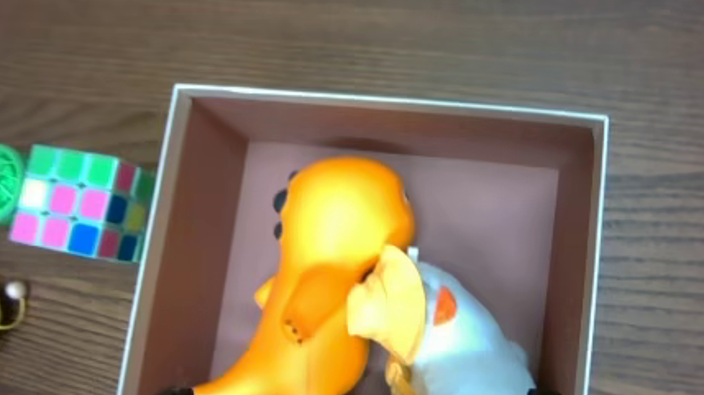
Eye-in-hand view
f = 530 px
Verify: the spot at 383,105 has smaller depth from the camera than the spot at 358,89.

yes

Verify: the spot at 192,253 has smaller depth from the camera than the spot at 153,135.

yes

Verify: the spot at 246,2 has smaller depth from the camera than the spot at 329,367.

no

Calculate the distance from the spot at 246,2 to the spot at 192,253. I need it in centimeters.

It's about 17.9 cm.

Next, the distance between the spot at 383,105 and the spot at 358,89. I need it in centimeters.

About 10.0 cm apart.

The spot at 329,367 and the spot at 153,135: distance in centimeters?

I'd say 20.1 cm.

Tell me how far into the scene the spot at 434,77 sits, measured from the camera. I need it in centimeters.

It's about 32.5 cm away.

